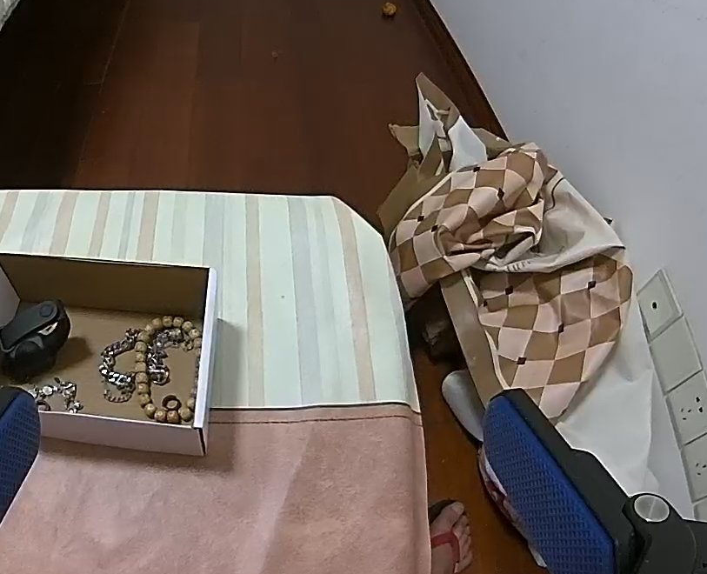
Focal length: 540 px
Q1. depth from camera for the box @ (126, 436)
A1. Approximately 324 millimetres

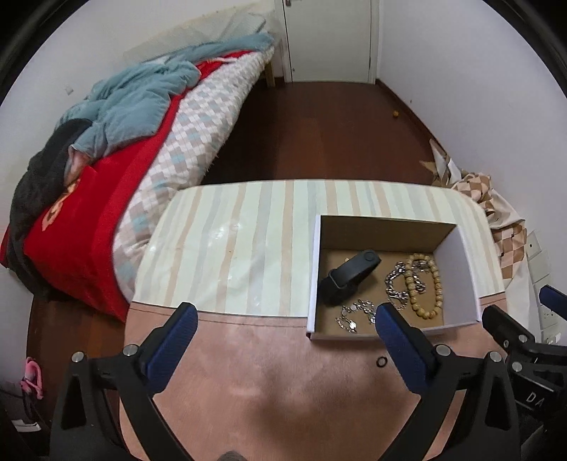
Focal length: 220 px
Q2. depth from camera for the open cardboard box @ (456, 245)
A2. Approximately 200 millimetres

